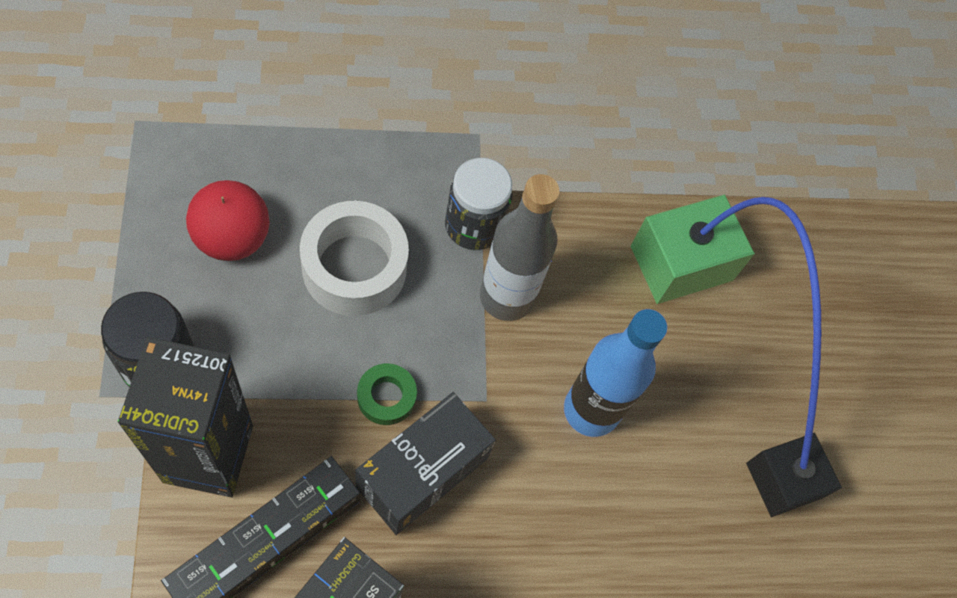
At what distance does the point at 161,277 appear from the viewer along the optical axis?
3.535 ft

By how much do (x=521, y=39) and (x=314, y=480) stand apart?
1509mm

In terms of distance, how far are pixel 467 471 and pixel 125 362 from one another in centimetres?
33.4

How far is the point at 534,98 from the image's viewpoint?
7.245ft

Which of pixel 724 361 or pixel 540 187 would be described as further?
pixel 724 361

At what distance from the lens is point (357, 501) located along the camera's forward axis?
0.998 meters

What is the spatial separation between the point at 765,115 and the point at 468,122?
651mm

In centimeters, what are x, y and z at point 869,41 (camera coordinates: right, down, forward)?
(89.2, -58.8, 236.7)

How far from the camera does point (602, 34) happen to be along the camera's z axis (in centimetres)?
229.4

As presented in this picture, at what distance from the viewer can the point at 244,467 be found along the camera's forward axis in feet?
3.314

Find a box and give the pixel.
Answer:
[424, 463]

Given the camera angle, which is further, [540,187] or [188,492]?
[188,492]

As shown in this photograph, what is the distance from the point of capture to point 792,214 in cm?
90.9

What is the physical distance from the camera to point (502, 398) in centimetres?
106.6

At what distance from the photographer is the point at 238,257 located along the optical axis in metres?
1.059

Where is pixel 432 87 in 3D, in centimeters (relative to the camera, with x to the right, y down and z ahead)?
(-9.7, -44.6, 219.2)

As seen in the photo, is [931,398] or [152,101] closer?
[931,398]

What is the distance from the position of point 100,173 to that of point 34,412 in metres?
0.491
